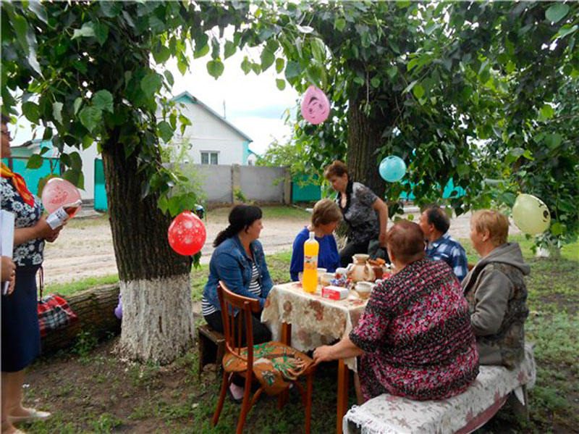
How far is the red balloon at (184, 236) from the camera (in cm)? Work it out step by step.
Endpoints: (187, 211), (187, 256)
Actual size: about 31.5 cm
Size in the image = 256 - 211 = 45 px
Focal length: about 420 px
Distance = focal length * actual size / size in the image = 420 * 31.5 / 45 = 294.0 cm
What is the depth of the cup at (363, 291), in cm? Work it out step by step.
Endpoints: (354, 287), (373, 287)
Actual size: about 12.0 cm
Size in the image = 373 - 354 = 19 px
Distance = focal length * actual size / size in the image = 420 * 12.0 / 19 = 265.3 cm
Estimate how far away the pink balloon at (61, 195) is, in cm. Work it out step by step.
Endpoints: (42, 204), (79, 190)
Actual size: about 24.8 cm
Size in the image = sqrt((79 - 42)^2 + (204 - 190)^2) = 40 px
Distance = focal length * actual size / size in the image = 420 * 24.8 / 40 = 260.4 cm
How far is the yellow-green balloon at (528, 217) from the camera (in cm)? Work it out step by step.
Endpoints: (531, 194), (531, 235)
Actual size: about 30.5 cm
Size in the image = 235 - 194 = 41 px
Distance = focal length * actual size / size in the image = 420 * 30.5 / 41 = 312.4 cm
